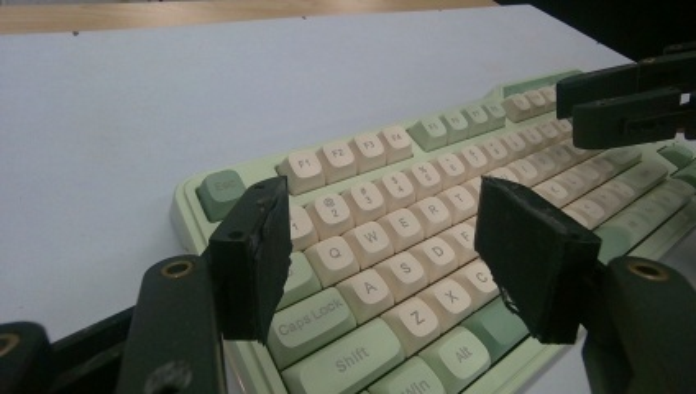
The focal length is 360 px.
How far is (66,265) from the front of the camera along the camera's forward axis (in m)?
0.154

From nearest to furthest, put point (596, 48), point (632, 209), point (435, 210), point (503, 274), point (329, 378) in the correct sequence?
1. point (503, 274)
2. point (329, 378)
3. point (435, 210)
4. point (632, 209)
5. point (596, 48)

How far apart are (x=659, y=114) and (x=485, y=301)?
119 millimetres

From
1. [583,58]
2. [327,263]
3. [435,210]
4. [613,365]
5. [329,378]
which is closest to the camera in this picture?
[613,365]

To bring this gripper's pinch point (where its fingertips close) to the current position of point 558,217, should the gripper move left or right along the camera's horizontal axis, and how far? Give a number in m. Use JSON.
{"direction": "right", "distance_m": 0.035}

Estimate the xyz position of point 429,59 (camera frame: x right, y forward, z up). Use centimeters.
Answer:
(8.1, 35.6, 13.7)

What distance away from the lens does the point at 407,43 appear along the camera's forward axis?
0.371 metres

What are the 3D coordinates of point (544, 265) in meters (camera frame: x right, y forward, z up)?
(0.041, 0.074, -0.014)

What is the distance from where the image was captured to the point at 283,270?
92mm

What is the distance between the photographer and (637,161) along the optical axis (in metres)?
0.250

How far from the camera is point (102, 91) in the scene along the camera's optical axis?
234 mm

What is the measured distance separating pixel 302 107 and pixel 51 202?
0.521 ft

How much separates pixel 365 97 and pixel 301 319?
0.674 ft

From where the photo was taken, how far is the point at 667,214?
21.2 centimetres

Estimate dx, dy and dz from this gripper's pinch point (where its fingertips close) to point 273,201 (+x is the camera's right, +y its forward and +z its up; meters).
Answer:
(-0.028, -0.024, 0.001)

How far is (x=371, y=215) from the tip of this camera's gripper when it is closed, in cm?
5.2

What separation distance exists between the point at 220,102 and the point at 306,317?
180 millimetres

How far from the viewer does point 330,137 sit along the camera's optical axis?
246 millimetres

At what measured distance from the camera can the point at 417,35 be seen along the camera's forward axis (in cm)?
39.1

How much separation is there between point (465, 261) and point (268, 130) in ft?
0.493

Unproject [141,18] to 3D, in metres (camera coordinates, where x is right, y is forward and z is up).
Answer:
(-0.190, 0.326, 0.164)

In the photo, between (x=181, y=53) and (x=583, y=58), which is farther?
(x=583, y=58)

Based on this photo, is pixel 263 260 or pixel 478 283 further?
pixel 478 283

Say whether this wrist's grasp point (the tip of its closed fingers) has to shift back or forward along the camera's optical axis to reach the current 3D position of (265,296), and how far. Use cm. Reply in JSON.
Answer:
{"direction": "back", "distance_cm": 3.5}

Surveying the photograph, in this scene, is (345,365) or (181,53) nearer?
(345,365)

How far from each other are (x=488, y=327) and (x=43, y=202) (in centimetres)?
21.0

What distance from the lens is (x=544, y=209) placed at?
0.080m
